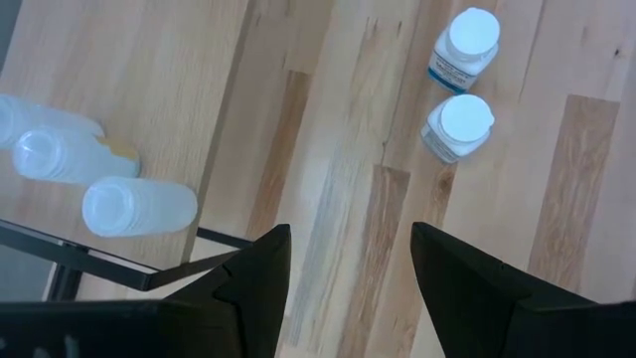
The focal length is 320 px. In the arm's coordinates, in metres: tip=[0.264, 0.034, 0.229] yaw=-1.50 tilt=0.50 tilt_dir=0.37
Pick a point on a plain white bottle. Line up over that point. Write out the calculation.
Plain white bottle: at (25, 115)
Where the gripper would land: (366, 228)
Offset right in the image ≈ -0.194 m
Offset up in the image ≈ 0.068 m
Image right, in the arm's axes = (cos(yaw), sin(yaw)) = (cos(-1.50), sin(-1.50)) = (0.071, -0.997)
Image up, in the arm's axes = (-sin(yaw), cos(yaw)) = (0.997, 0.071)
Move = offset right · image right + offset up · image up = -0.194 · (0.071, -0.997) + 0.068 · (0.997, 0.071) = (0.054, 0.198) m
Goal = tip + move = (0.264, 0.034) + (0.054, 0.198) = (0.318, 0.232) m
Distance to move = √(0.054² + 0.198²) = 0.205 m
Lined up already (within 0.02 m)? 0.205 ≥ 0.02, so no
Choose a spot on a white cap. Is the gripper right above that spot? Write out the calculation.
White cap: at (467, 118)
Where the gripper would land: (366, 228)
Offset right in the image ≈ 0.085 m
Offset up in the image ≈ 0.089 m
Image right, in the arm's axes = (cos(yaw), sin(yaw)) = (cos(-1.50), sin(-1.50)) = (0.071, -0.997)
Image up, in the arm's axes = (-sin(yaw), cos(yaw)) = (0.997, 0.071)
Move = offset right · image right + offset up · image up = 0.085 · (0.071, -0.997) + 0.089 · (0.997, 0.071) = (0.095, -0.078) m
Goal = tip + move = (0.264, 0.034) + (0.095, -0.078) = (0.359, -0.044) m
Distance to move = √(0.095² + (-0.078)²) = 0.123 m
Lined up (within 0.02 m)? 0.123 ≥ 0.02, so no
